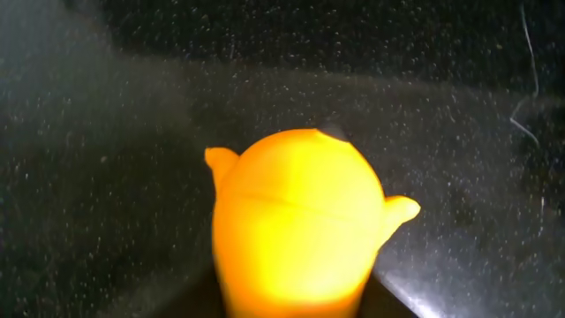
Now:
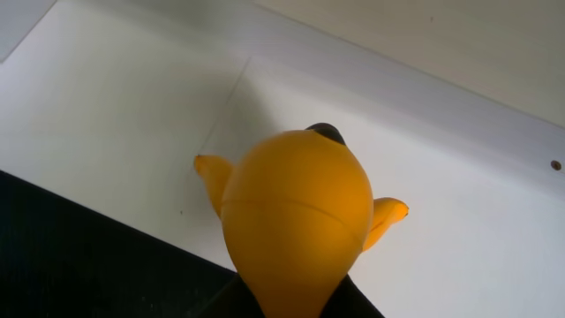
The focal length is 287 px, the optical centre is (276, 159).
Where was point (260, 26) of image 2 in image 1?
out of view
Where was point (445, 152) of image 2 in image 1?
out of view
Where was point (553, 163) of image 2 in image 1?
out of view
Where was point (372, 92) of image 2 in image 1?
out of view
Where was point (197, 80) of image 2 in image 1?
out of view
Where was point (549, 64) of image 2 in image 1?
out of view
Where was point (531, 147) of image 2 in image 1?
out of view
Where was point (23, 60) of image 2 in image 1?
out of view
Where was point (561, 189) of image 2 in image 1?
out of view
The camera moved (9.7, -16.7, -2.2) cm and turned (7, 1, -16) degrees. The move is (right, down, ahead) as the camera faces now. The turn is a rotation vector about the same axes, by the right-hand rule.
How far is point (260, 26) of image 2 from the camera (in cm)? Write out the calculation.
Same point in image 1: out of view, so can't triangulate
Depth by eye ≈ 23.8 cm
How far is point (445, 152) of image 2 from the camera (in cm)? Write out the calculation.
Same point in image 1: out of view, so can't triangulate
Depth by eye ≈ 21.6 cm
